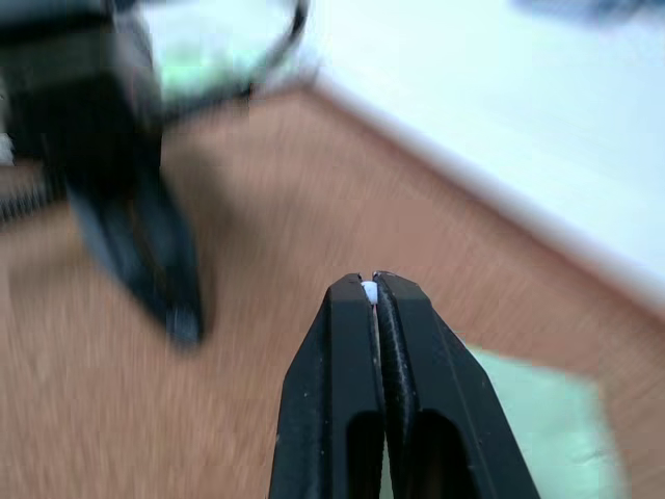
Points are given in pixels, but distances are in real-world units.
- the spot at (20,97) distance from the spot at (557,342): 0.195 m
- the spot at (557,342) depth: 0.149 m
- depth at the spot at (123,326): 0.159 m
